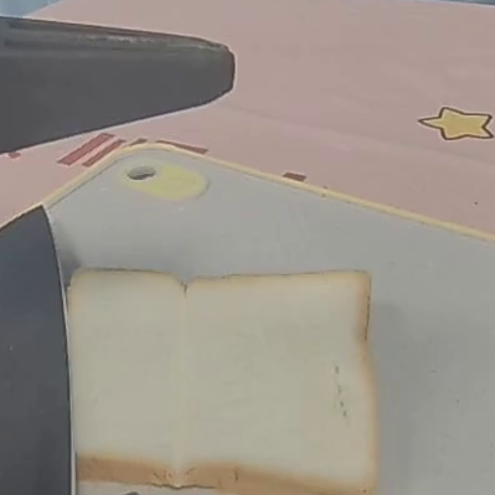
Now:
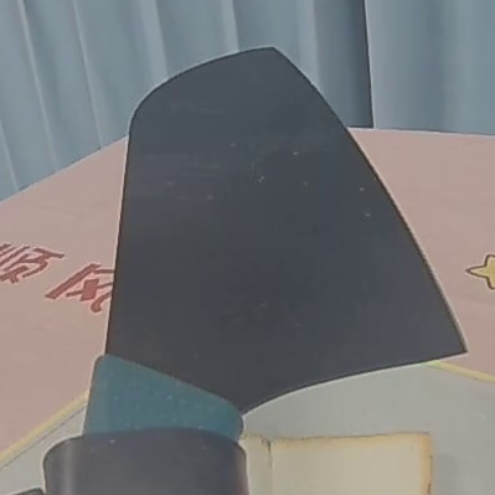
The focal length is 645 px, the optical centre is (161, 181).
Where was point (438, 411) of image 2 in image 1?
[379, 252]
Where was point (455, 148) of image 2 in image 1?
[414, 10]
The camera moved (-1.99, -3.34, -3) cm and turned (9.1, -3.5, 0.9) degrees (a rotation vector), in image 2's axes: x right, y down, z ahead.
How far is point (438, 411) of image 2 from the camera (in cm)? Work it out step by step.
Match in image 1: (379, 252)
Lens distortion: too large to triangulate
Depth by eye ≈ 24.2 cm
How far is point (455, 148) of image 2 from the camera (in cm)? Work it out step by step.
Match in image 1: (414, 10)
Lens distortion: too large to triangulate
Depth by eye ≈ 50.9 cm
